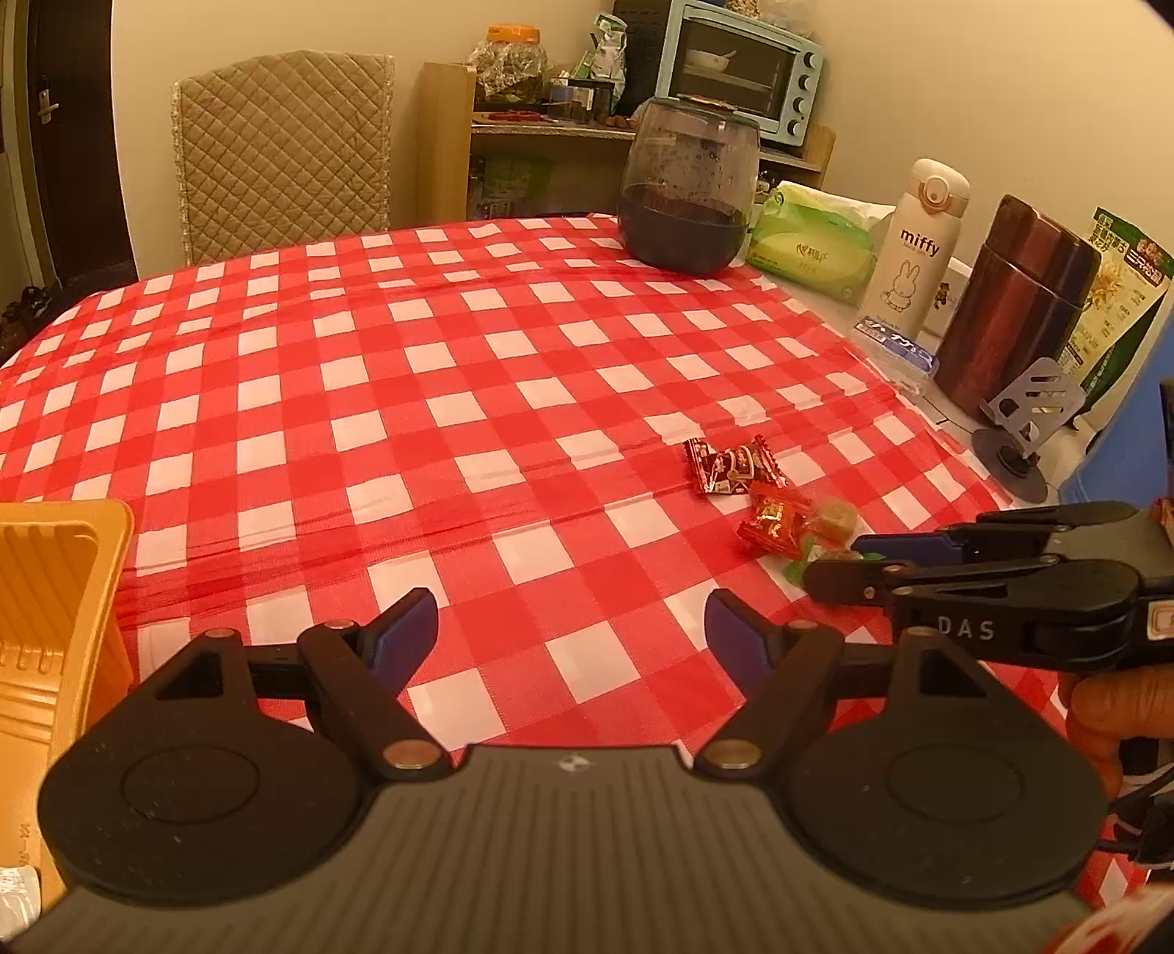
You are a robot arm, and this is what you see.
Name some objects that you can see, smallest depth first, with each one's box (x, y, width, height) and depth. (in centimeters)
1. red candy: [737, 482, 75, 78], 24.5 cm
2. brown wrapped candy: [684, 435, 102, 60], 27.7 cm
3. white miffy bottle: [859, 159, 110, 181], 40.3 cm
4. clear plastic container: [619, 98, 140, 178], 42.7 cm
5. green snack bag: [746, 183, 148, 120], 50.7 cm
6. beige quilted chair: [172, 50, 222, 215], 78.3 cm
7. clear plastic container: [467, 24, 81, 81], 88.8 cm

